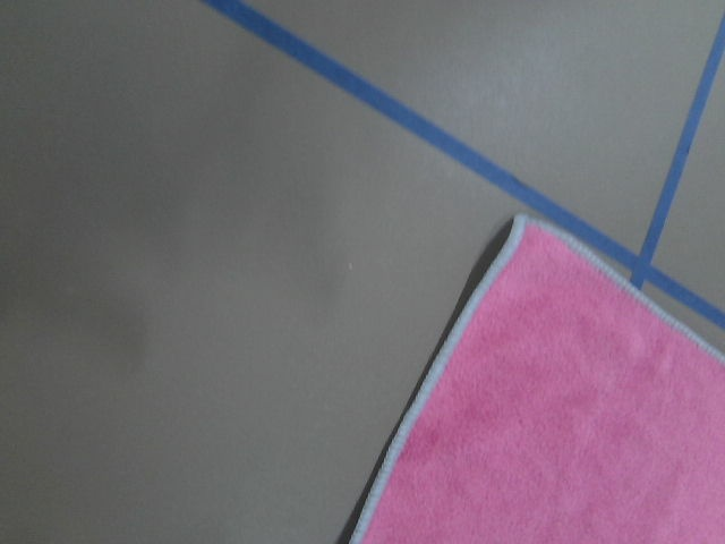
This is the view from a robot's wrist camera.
the spot at pixel (357, 251) observed depth	25.0cm
the spot at pixel (99, 116) observed depth	21.3cm
the spot at pixel (446, 502) observed depth	26.5cm
the spot at pixel (364, 272) observed depth	25.1cm
